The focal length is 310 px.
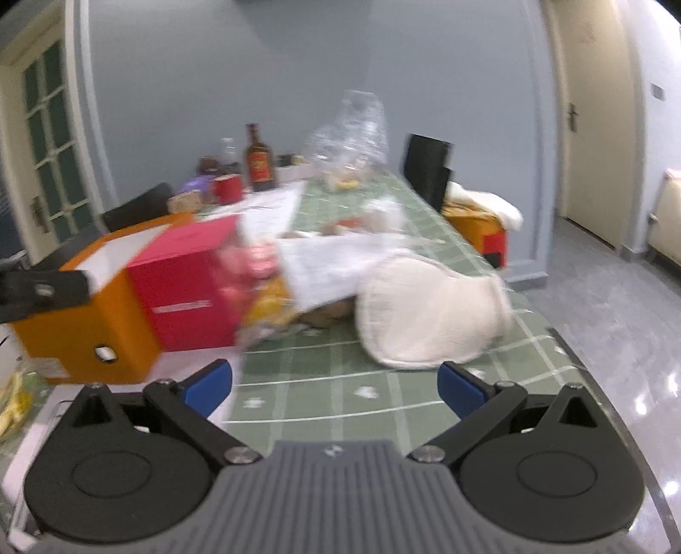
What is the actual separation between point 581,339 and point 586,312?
25.1 centimetres

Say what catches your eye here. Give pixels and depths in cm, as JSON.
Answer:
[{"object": "cream mitt", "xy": [430, 315], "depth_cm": 31.6}]

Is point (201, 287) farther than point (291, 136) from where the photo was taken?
No

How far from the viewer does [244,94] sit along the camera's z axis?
3.506 ft

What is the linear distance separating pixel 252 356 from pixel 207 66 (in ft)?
4.109

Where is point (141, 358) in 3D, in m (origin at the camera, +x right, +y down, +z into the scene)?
(-0.219, 0.080, 0.306)

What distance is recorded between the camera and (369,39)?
974mm

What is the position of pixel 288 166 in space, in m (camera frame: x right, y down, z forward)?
(-0.179, -0.457, 1.145)

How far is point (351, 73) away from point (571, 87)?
2212 millimetres

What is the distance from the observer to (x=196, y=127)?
1117mm

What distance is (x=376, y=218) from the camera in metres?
0.369

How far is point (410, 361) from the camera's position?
0.284 m

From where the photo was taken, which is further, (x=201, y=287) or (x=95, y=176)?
(x=95, y=176)

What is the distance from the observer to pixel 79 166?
3.656 feet

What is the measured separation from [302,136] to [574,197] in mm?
2484

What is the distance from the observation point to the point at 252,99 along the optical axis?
108.3 centimetres

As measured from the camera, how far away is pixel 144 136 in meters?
1.107

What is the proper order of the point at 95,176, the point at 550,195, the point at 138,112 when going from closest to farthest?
the point at 138,112 → the point at 95,176 → the point at 550,195
